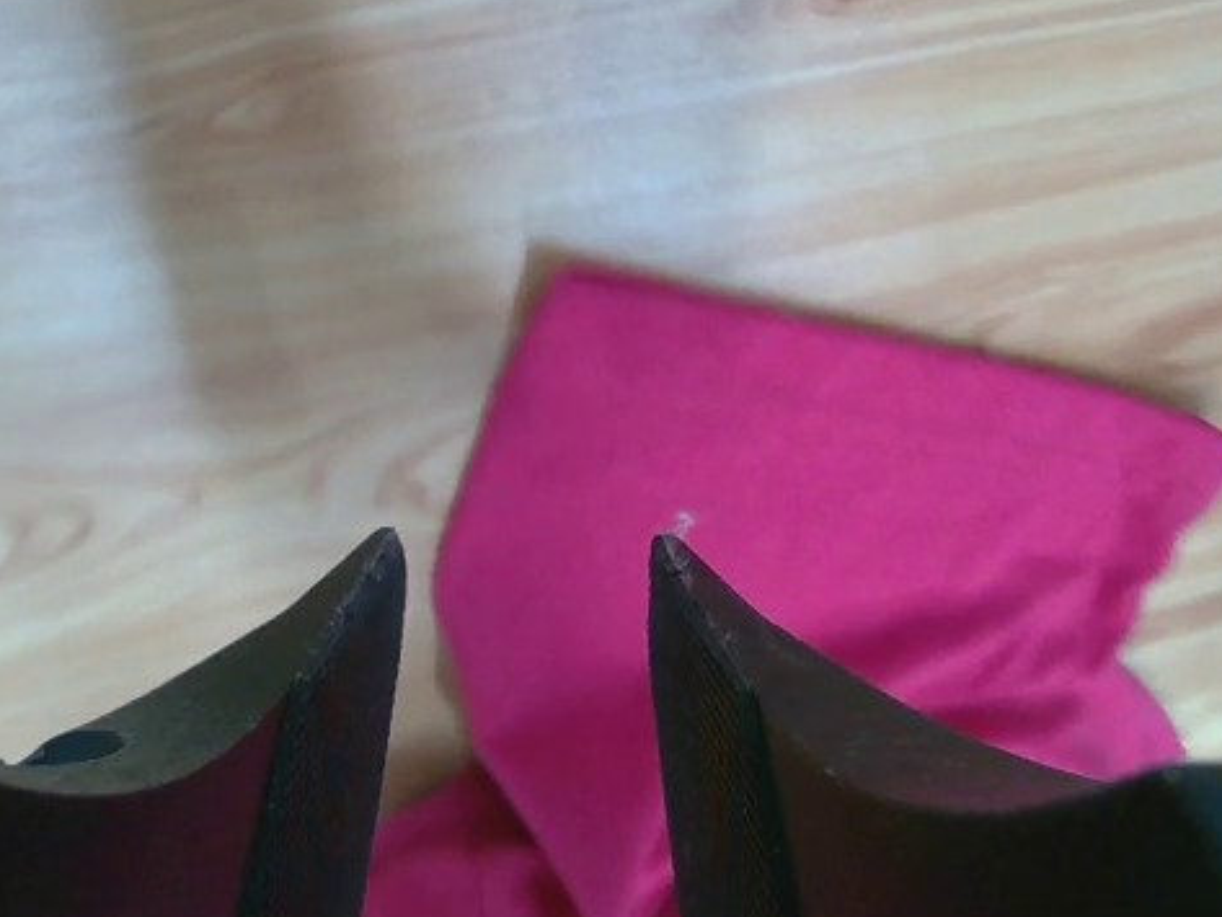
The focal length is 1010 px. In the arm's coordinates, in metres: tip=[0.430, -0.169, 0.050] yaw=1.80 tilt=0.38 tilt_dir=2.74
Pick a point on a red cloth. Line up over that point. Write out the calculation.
Red cloth: pixel (959, 520)
Spot straight below the gripper: (480, 440)
Error right in the image ≈ 0.106 m
Error up in the image ≈ -0.036 m
Image right, in the arm's axes = (cos(yaw), sin(yaw)) = (cos(1.80), sin(1.80)) = (-0.227, 0.974)
Image up, in the arm's axes = (-sin(yaw), cos(yaw)) = (-0.974, -0.227)
Move = error right × image right + error up × image up = 0.106 × (-0.227, 0.974) + (-0.036) × (-0.974, -0.227) = (0.011, 0.111) m
Goal = tip + move = (0.430, -0.169) + (0.011, 0.111) = (0.441, -0.058) m
Length of the move = √(0.011² + 0.111²) = 0.112 m
Lined up already (within 0.02 m)? 0.112 ≥ 0.02, so no
